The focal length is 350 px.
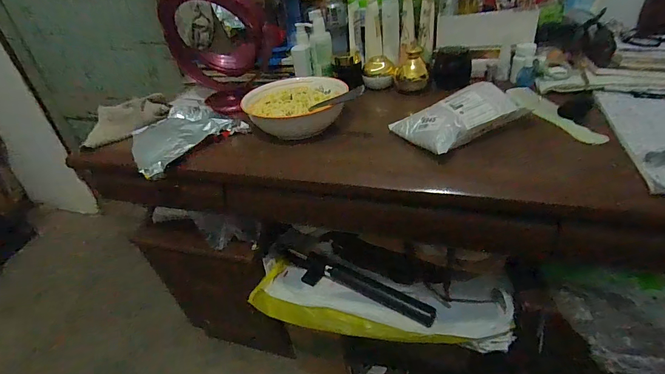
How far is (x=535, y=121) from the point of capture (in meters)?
0.545

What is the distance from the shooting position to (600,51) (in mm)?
663

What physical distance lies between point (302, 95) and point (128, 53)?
841 mm

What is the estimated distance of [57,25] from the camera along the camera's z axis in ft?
3.773

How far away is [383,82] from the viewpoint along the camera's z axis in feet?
2.339

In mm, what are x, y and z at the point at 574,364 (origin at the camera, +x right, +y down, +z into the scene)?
(496, 363, 722)

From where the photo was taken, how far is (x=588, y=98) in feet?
1.895

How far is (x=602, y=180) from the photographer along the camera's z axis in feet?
1.601

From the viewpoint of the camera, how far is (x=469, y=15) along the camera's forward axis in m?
0.717

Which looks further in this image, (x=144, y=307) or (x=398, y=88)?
(x=144, y=307)

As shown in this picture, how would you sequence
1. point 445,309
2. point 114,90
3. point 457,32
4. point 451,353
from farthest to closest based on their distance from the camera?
point 114,90 > point 451,353 > point 457,32 > point 445,309

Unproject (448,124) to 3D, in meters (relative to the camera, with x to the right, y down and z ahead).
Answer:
(0.160, -0.086, 0.489)

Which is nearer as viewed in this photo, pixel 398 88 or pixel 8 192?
pixel 398 88

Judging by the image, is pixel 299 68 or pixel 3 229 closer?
pixel 299 68

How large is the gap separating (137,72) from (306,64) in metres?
0.731

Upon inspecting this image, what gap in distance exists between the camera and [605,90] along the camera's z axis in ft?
1.966

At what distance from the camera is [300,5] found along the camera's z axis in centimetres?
80.2

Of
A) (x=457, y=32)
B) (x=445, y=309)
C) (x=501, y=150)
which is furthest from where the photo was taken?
(x=457, y=32)

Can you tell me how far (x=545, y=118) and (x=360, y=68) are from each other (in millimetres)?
355

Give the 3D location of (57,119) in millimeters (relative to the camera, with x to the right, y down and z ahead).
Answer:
(-1053, -259, 1352)

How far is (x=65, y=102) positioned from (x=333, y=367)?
1.307 metres

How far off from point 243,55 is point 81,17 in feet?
2.417

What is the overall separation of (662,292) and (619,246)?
0.231ft
